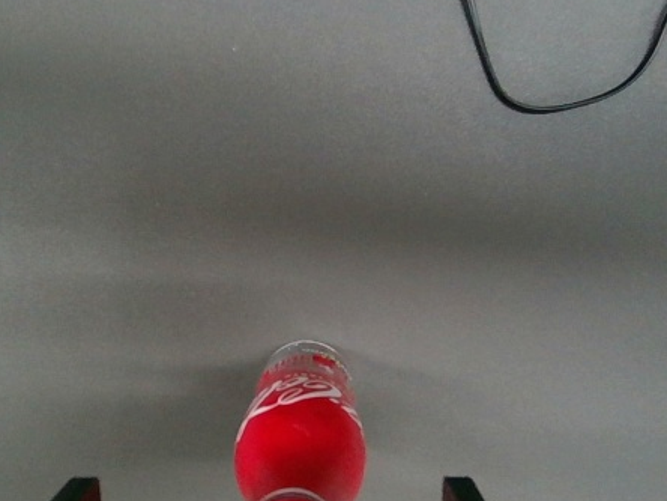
1. Find a bottle and give the pixel.
(x=298, y=455)
